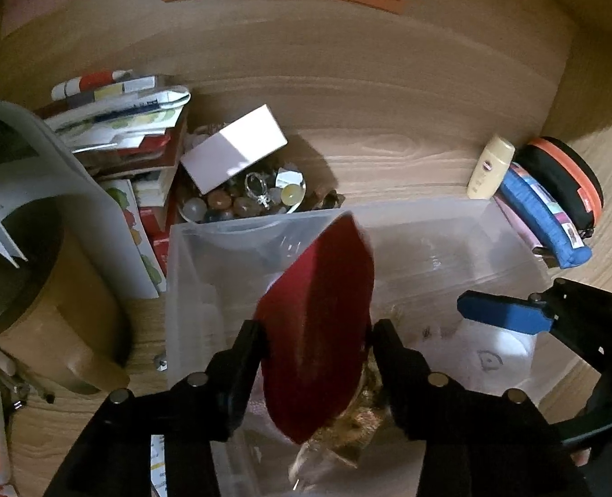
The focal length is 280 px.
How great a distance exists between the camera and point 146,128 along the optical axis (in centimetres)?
11.4

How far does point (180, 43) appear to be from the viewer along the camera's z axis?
0.522 ft

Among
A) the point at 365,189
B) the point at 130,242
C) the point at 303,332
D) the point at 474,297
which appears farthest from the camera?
the point at 365,189

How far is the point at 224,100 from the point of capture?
209 mm

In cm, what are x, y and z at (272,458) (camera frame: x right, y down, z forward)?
(-2.2, 12.5, 13.0)

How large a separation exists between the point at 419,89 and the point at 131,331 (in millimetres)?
349

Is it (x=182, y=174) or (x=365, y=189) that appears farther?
(x=365, y=189)

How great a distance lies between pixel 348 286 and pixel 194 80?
207mm

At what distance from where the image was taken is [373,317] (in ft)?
0.675

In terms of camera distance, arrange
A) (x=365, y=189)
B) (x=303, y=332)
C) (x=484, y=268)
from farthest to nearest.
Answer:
1. (x=365, y=189)
2. (x=484, y=268)
3. (x=303, y=332)

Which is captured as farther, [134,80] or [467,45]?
[467,45]

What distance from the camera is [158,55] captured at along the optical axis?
6.31 inches

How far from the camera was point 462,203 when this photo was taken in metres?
0.198

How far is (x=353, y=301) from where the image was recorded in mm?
105

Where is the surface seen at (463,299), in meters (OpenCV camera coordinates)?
(0.091, 0.029, 0.141)

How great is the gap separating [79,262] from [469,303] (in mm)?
223

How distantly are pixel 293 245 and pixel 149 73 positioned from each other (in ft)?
0.618

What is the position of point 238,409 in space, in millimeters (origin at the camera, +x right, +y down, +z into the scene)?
(-22, 50, 74)

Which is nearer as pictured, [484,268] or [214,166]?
[214,166]

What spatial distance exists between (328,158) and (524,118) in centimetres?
31.3

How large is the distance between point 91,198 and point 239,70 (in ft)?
0.506

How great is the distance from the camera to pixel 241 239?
16.6 centimetres

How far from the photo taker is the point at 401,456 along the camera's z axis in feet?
0.435
